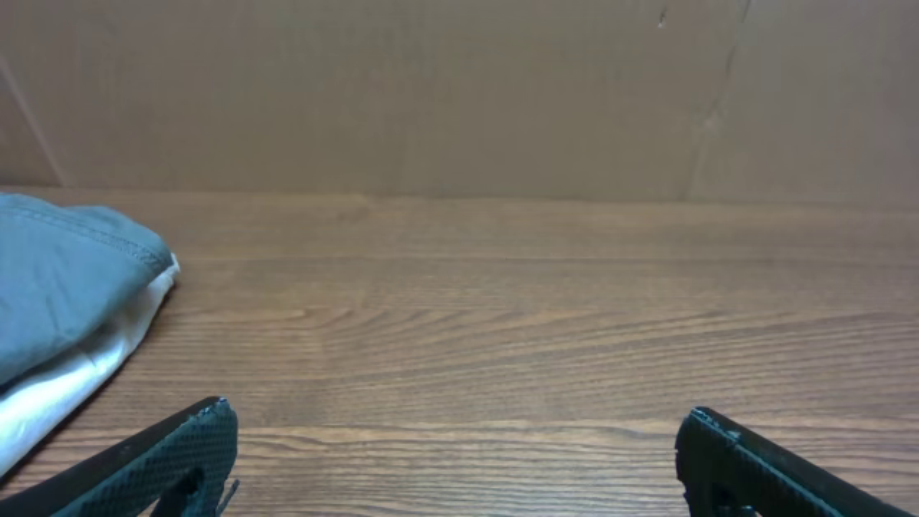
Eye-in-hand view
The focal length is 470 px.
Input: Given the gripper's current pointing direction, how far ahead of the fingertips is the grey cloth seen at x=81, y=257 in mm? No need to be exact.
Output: ~196 mm
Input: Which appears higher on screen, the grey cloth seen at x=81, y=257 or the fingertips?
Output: The grey cloth seen at x=81, y=257
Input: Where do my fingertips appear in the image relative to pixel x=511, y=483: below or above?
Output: Above
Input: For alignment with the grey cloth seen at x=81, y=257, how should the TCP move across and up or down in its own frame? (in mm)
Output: Left by 244 mm; down by 57 mm
